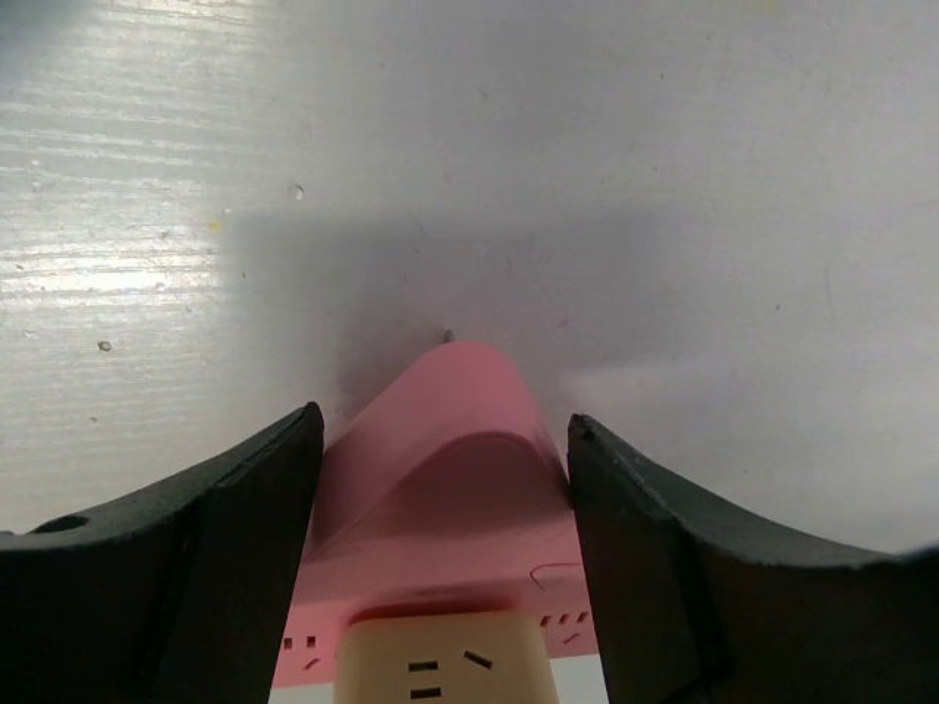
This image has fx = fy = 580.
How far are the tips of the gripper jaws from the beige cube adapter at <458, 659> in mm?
61 mm

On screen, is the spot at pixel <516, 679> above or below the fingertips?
below

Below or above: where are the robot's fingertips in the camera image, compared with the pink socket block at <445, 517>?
above

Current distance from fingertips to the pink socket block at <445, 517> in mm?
25 mm

